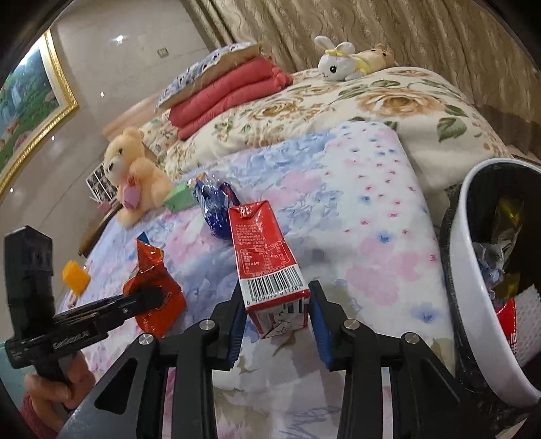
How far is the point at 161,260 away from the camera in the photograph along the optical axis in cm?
15.3

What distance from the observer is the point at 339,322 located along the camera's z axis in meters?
0.080

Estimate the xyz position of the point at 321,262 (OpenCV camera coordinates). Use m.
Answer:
(0.035, 0.023, 0.154)

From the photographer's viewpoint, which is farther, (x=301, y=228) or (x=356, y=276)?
(x=301, y=228)

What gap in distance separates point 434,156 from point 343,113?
197 mm

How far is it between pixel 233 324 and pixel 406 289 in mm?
105

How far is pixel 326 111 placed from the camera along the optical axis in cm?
38.0

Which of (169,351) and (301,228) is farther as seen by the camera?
(301,228)

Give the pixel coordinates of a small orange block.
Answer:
(76, 277)

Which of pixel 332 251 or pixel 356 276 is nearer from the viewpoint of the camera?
pixel 356 276

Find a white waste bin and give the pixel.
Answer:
[473, 236]

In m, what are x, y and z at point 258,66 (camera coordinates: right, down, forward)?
(-0.067, -0.680, 0.652)

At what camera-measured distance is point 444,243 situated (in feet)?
0.375

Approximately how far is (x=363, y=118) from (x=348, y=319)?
0.368m

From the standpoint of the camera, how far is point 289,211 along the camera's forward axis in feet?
0.696

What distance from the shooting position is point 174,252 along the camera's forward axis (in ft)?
0.833

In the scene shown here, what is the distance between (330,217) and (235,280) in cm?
10.0

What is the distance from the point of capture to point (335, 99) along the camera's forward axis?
41.3 cm

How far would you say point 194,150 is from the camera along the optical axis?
2.298 feet
